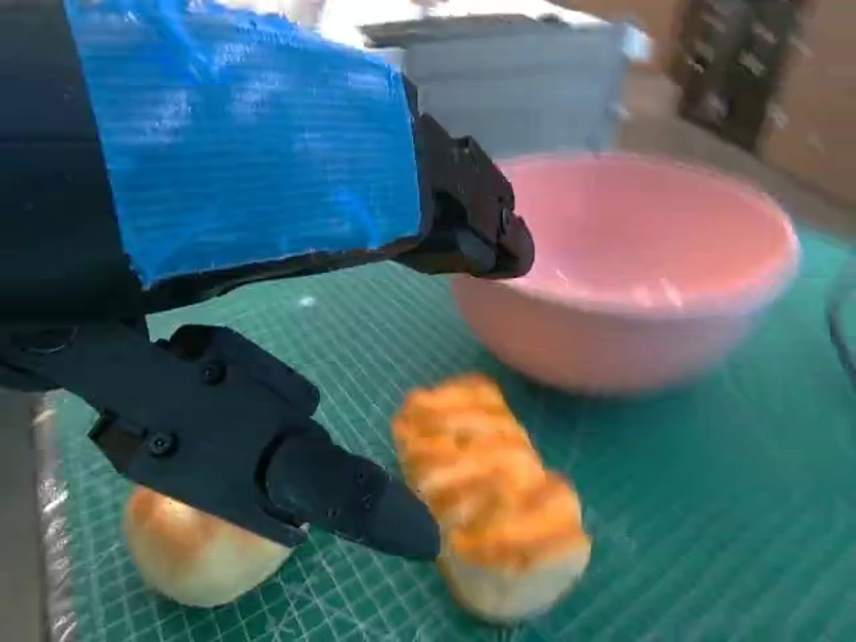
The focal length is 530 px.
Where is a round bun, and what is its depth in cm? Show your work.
Position in the image: (202, 563)
Opposite edges: (124, 530), (257, 584)
Size in the image = √((257 - 124)² + (584 - 530)²) = 144 px
Actual size ≈ 5.7 cm
Distance from the camera = focal length · actual size / size in the image = 530 · 5.7 / 144 = 21.0 cm
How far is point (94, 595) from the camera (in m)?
0.23
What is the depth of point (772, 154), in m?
2.43
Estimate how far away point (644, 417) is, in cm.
30.6
